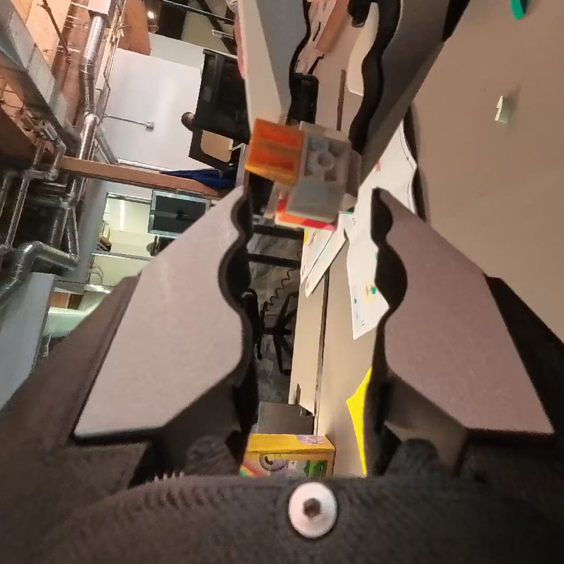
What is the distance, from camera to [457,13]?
129 mm

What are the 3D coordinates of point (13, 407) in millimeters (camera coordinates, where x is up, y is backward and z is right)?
(-19, -73, -43)

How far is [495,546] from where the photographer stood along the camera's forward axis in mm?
49

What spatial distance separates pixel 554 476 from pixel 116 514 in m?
0.059

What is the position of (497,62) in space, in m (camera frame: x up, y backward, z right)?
(0.164, -0.267, 0.160)

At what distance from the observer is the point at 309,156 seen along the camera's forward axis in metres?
0.122

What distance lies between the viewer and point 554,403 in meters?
0.066

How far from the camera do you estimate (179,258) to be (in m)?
0.101

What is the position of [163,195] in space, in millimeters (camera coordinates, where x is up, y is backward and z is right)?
(493, -2214, -622)

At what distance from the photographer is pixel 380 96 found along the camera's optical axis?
13.4 cm

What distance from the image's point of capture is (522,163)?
23.7 centimetres

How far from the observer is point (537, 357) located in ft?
0.240

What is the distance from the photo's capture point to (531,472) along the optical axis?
5.9cm
